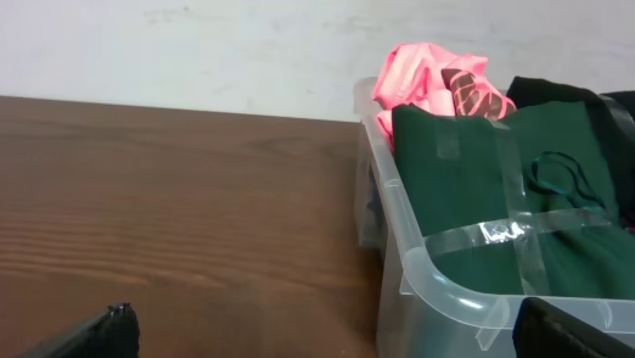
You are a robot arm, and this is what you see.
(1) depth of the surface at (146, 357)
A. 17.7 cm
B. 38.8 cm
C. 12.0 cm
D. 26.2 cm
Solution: D.
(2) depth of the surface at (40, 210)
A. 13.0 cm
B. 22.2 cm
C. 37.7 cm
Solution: C.
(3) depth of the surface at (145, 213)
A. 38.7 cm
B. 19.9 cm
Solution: A.
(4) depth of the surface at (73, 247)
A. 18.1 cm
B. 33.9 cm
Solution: B.
